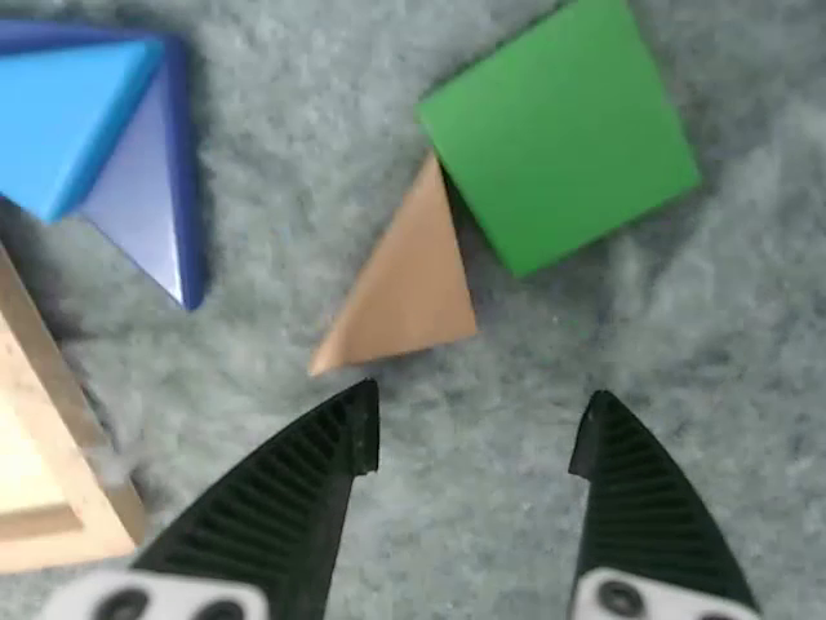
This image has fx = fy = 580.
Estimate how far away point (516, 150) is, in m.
0.10
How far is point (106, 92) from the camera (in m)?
0.09
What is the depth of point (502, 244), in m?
0.10
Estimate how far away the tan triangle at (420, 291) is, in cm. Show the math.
Actual span: about 2.4 cm
Edge pixels: (368, 261), (474, 323)
Apparent span = sqrt((474 - 368)^2 + (323 - 261)^2) = 123 px
Depth = focal length * actual span / apparent span = 580 * 2.4 / 123 = 11.3 cm
